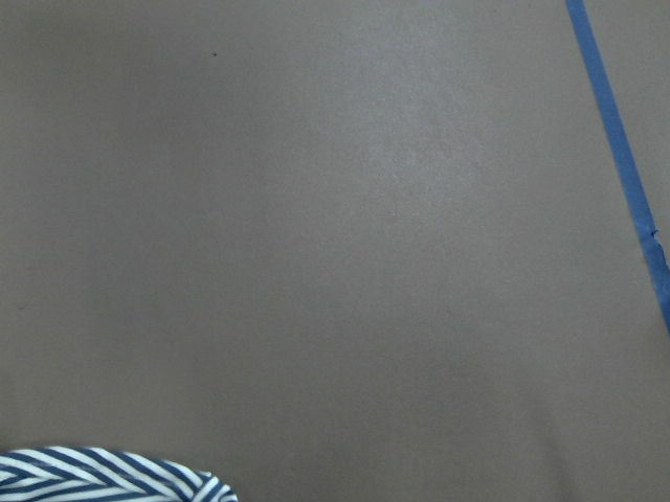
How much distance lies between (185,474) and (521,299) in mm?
182

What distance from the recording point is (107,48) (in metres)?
0.296

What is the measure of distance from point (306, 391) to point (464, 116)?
171 millimetres

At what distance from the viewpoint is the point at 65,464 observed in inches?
8.91

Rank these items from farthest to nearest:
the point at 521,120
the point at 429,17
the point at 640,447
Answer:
1. the point at 429,17
2. the point at 521,120
3. the point at 640,447

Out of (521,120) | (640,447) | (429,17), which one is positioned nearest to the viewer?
(640,447)

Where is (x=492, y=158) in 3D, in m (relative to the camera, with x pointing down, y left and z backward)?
(-0.050, -0.085, -0.263)

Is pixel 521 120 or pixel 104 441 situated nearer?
pixel 104 441

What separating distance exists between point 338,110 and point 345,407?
16.2 cm

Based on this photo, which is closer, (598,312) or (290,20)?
(598,312)

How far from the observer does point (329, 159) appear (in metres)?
0.269

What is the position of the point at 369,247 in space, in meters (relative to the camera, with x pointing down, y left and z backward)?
(-0.001, -0.017, -0.254)

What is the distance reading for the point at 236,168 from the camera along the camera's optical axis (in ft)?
0.888

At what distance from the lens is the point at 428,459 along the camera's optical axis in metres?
0.226

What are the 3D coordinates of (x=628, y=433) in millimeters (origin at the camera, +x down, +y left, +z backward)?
(85, -136, -224)

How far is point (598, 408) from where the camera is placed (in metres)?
0.227

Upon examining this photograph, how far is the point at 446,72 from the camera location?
27.9cm

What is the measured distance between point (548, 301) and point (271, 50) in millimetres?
210

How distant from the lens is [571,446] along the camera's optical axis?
0.733 feet

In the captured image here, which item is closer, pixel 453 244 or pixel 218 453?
pixel 218 453

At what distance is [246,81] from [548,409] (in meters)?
0.239

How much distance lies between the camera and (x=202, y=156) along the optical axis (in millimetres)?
274

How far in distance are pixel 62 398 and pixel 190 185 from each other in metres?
0.127
